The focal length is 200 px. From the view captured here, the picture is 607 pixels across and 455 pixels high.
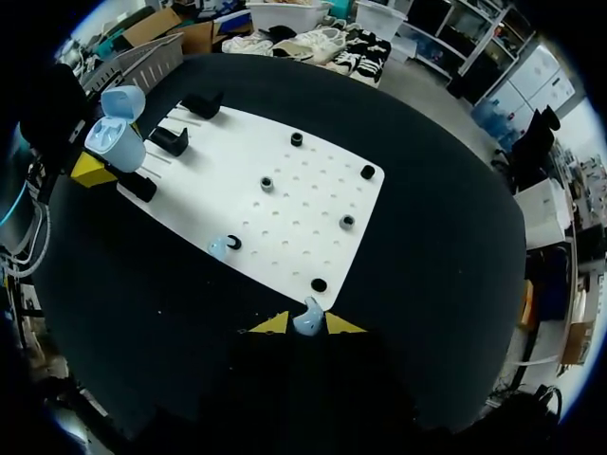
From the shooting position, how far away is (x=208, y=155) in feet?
0.597

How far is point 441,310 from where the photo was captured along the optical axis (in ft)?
0.599

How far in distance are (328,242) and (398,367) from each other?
15.7 centimetres

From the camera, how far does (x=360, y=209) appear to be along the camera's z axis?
18.6 centimetres

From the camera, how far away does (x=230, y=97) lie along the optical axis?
215 mm

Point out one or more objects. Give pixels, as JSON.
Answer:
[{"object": "blue earbud", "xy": [305, 318]}]

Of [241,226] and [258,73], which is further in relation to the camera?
[258,73]

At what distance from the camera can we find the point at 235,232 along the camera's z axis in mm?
169

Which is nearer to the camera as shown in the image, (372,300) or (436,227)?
(372,300)

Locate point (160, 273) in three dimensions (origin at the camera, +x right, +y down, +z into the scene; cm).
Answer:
(-14.9, 3.6, 16.1)

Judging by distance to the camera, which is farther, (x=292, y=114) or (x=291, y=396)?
(x=292, y=114)

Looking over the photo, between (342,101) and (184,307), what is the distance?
12.42 inches

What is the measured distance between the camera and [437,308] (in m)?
0.182

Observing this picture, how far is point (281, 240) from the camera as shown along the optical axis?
0.172 metres

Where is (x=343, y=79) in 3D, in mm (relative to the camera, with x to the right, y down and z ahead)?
(58, -258, 245)

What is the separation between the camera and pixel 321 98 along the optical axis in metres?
0.227

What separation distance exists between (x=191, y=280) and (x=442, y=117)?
2.255 meters

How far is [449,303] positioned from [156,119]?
1.550 ft
